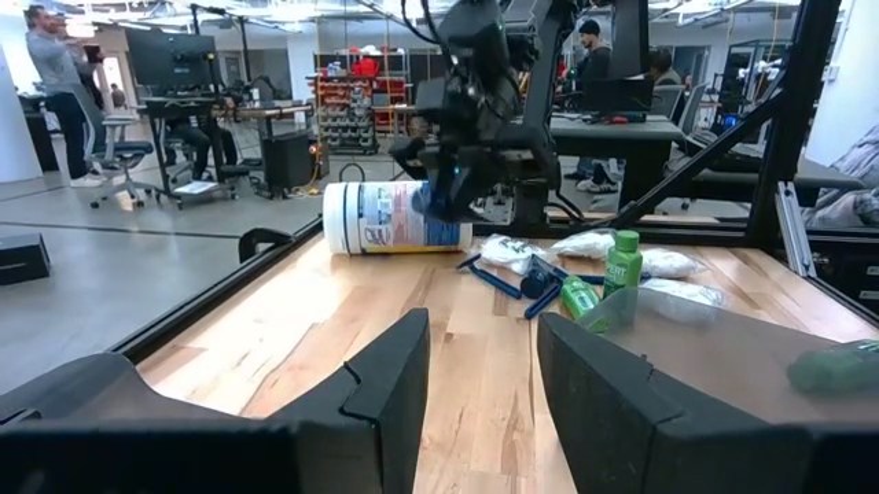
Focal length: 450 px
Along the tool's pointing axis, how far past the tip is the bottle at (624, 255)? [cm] Roughly 23.6 centimetres.
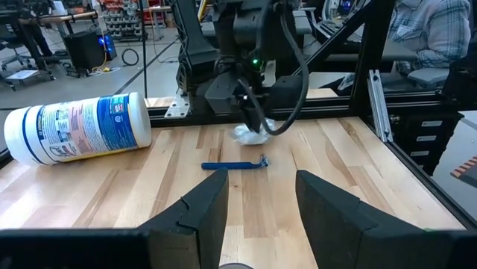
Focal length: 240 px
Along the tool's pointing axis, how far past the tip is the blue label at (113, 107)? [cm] Roughly 31.3 centimetres.
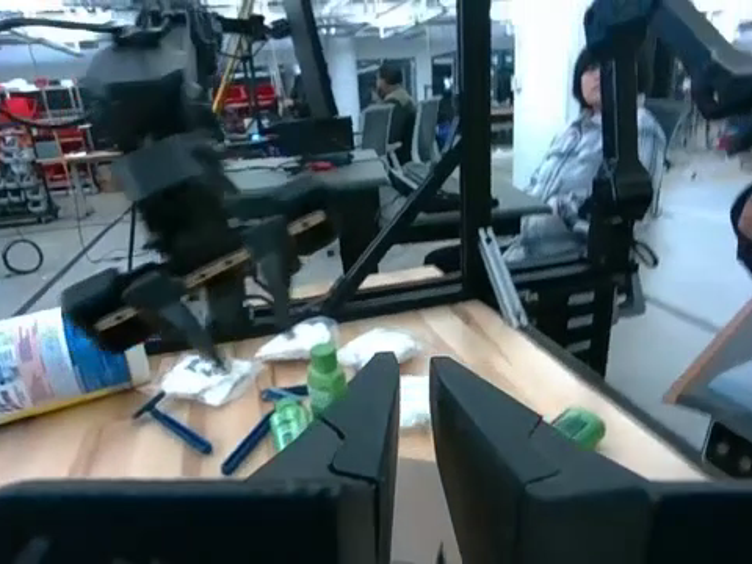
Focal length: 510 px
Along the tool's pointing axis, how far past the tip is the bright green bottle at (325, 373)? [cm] Roughly 28.0 centimetres.
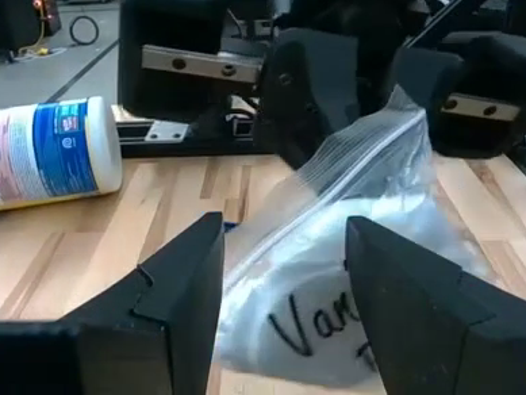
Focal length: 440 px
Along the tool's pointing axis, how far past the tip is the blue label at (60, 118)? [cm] Roughly 32.9 centimetres.
